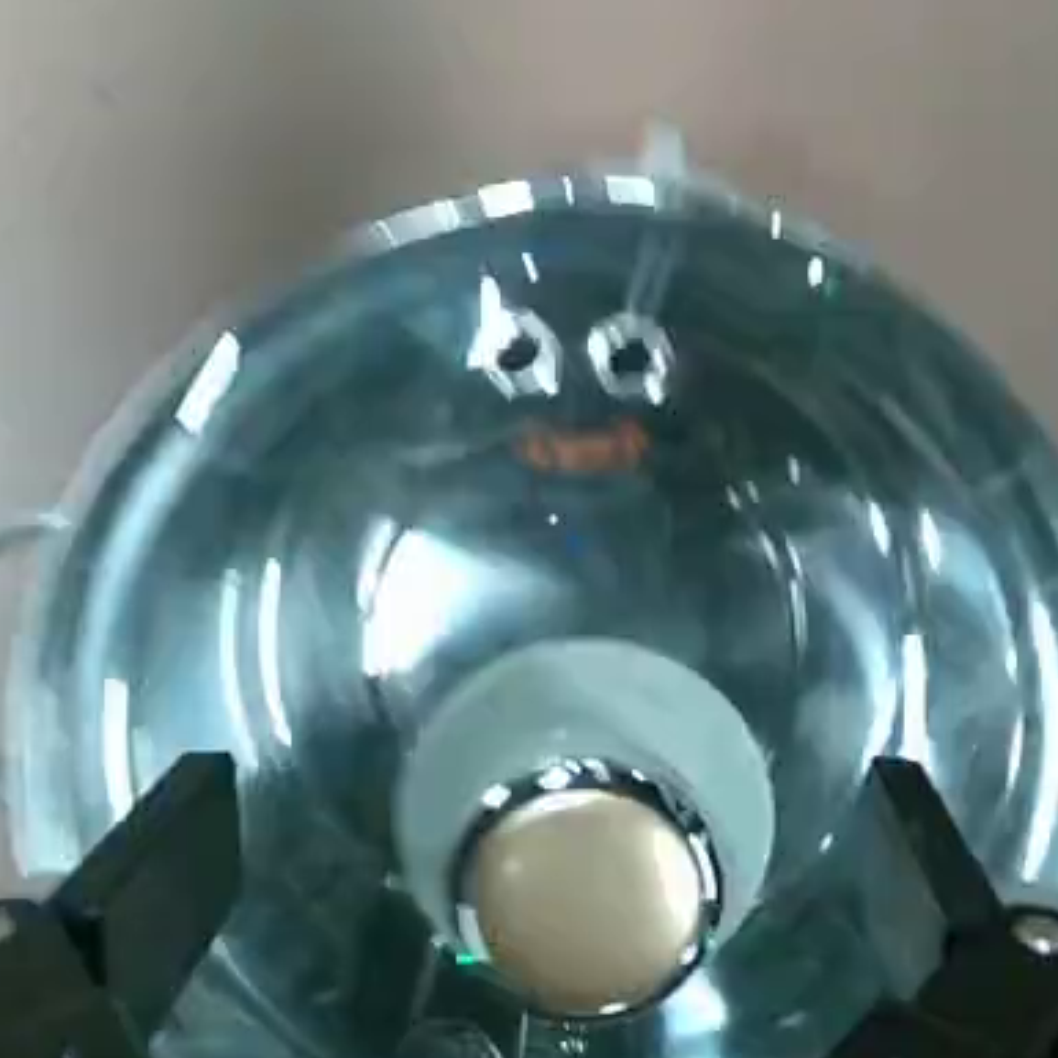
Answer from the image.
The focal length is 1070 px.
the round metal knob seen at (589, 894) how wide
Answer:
0.034 metres
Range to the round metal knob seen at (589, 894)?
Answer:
0.153 metres
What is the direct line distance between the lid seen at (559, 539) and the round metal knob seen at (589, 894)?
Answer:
0.096 metres
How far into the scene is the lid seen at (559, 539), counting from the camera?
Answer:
0.239 metres
